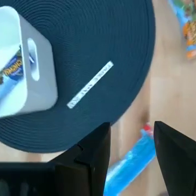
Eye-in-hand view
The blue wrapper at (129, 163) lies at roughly 9.2 inches from the camera.
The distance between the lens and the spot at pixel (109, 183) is 9.6 inches.
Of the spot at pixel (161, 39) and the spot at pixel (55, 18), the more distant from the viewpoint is the spot at pixel (55, 18).
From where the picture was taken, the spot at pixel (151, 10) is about 10.3 inches away.
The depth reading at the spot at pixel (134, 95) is 10.2 inches.
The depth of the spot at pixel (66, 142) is 11.4 inches.
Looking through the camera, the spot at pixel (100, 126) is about 3.9 inches away.
